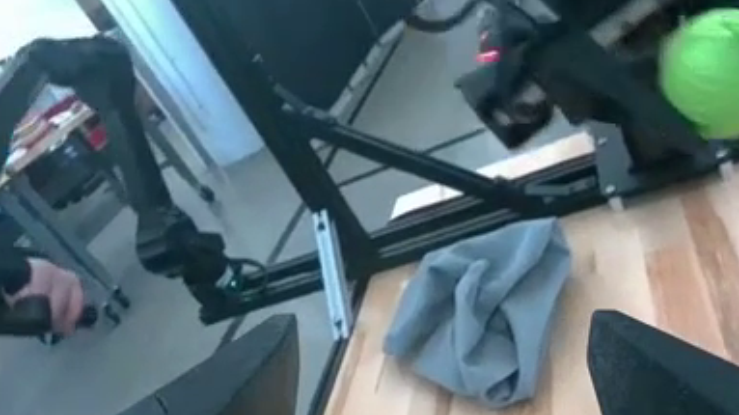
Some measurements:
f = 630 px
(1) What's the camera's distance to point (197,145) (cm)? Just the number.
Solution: 458.9
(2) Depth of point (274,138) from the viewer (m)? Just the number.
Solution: 0.709
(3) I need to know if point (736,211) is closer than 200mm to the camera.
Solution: no
